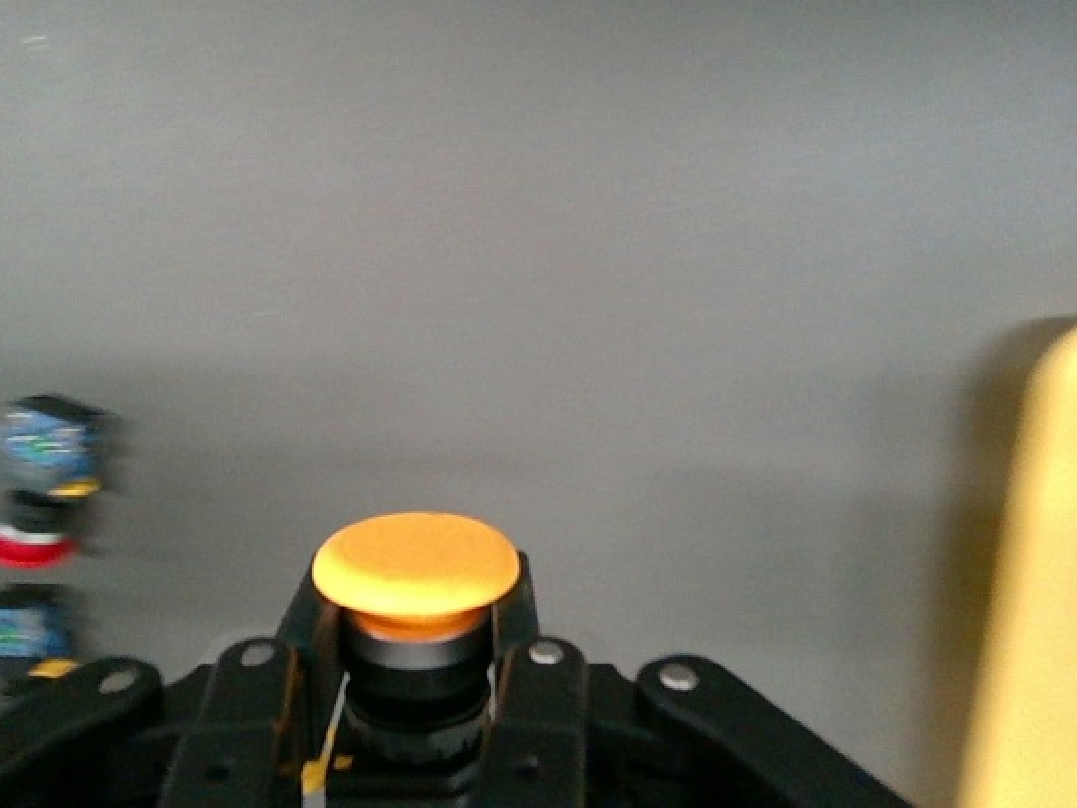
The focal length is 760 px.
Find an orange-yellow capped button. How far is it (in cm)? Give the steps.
Position in the image: (417, 569)
Edges: (313, 564), (515, 582)
Size in pixels = sqrt((515 - 313)^2 + (582 - 564)^2) = 203 px
Real size ≈ 3.8 cm
Depth = focal length * real size / size in pixels = 760 * 3.8 / 203 = 14.2 cm
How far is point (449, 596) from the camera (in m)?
0.135
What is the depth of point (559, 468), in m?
0.359
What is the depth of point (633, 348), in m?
0.346
